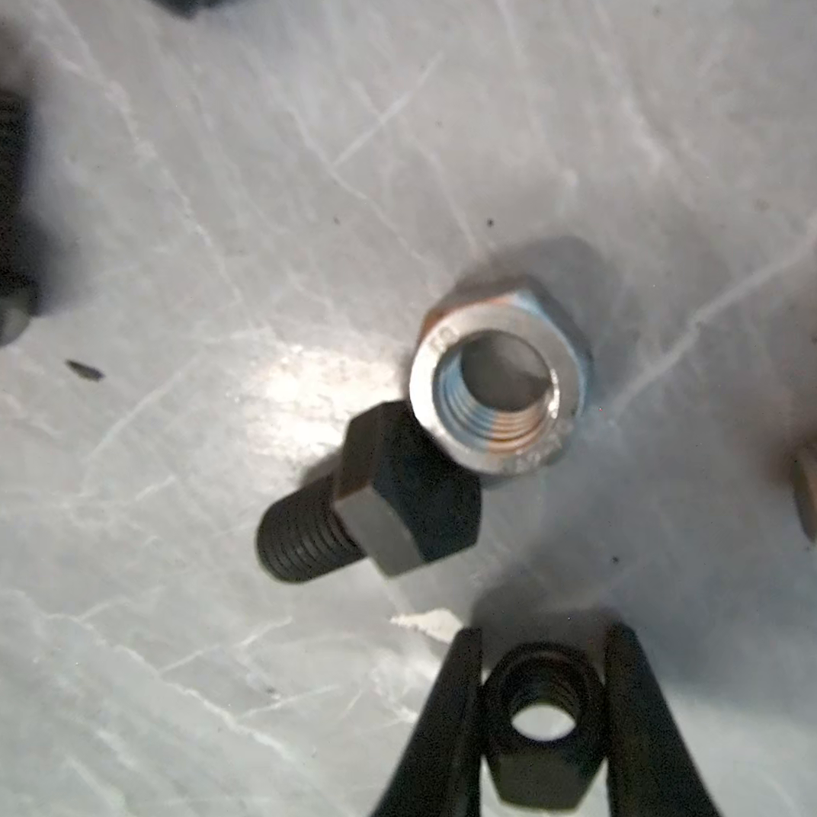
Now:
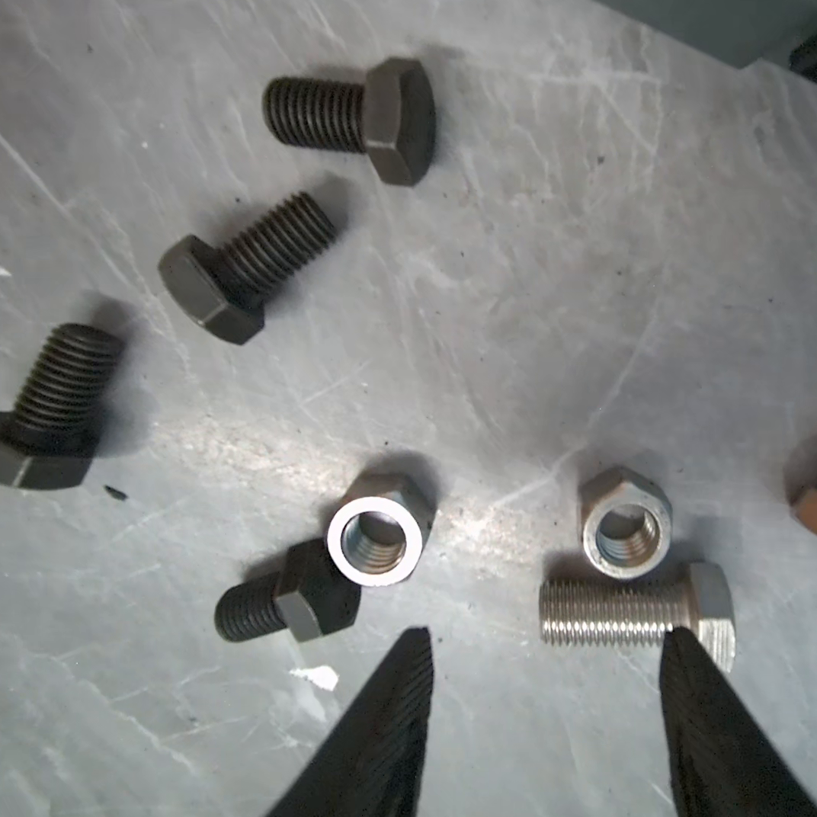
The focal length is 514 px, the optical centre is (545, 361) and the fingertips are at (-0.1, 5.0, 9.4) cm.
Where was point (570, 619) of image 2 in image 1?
out of view
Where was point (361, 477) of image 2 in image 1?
[454, 291]
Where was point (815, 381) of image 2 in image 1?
out of view
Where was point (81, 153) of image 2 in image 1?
out of view
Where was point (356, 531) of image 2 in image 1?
[458, 382]
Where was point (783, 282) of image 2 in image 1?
out of view
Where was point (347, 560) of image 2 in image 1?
[449, 431]
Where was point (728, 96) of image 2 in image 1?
out of view
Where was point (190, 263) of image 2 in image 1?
out of view
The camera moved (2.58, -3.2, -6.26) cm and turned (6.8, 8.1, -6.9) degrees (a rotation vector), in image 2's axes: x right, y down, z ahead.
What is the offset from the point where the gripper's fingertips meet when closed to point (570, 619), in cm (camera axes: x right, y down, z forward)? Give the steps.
Match in image 1: out of view, so can't triangulate
Depth ~ 13.5 cm
Right of the camera ~ 0.6 cm
Down from the camera ~ 6.3 cm
From the fingertips = (right, down, depth) - fingertips = (0.6, 6.3, 13.5) - (-0.1, 5.0, 9.4) = (0.7, 1.3, 4.1) cm
Would closing now pinch that exact spot? no
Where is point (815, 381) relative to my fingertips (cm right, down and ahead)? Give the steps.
Match in image 1: out of view, so can't triangulate
Depth ~ 14.0 cm
Right of the camera = (x - centre x) * depth / focal length = (815 - 545) * 14.0 / 514 = 7.4 cm
Down from the camera = (y - centre y) * depth / focal length = (381 - 361) * 14.0 / 514 = 0.5 cm
From the fingertips = (right, down, depth) - fingertips = (7.4, 0.5, 14.0) - (-0.1, 5.0, 9.4) = (7.5, -4.5, 4.6) cm
Would closing now pinch that exact spot? no
